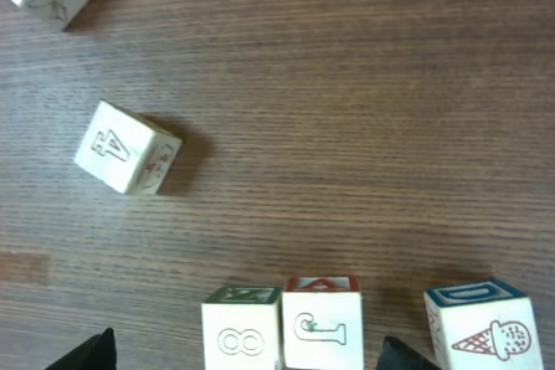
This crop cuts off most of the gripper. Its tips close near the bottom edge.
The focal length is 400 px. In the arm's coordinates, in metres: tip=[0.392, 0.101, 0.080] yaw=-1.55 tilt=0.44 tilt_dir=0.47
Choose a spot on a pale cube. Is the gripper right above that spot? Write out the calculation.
Pale cube: at (242, 349)
Going straight down, the gripper lands at: (282, 286)
Offset right in the picture ≈ -0.012 m
Offset up in the picture ≈ -0.022 m
Picture right, in the arm's axes = (cos(yaw), sin(yaw)) = (cos(-1.55), sin(-1.55)) = (0.021, -1.000)
Picture up, in the arm's axes = (-sin(yaw), cos(yaw)) = (1.000, 0.021)
Move = offset right × picture right + offset up × picture up = -0.012 × (0.021, -1.000) + (-0.022) × (1.000, 0.021) = (-0.022, 0.012) m
New position = tip + move = (0.392, 0.101) + (-0.022, 0.012) = (0.370, 0.113) m
Distance to move = √((-0.022)² + 0.012²) = 0.025 m
Lined up (within 0.02 m)? 0.025 ≥ 0.02, so no
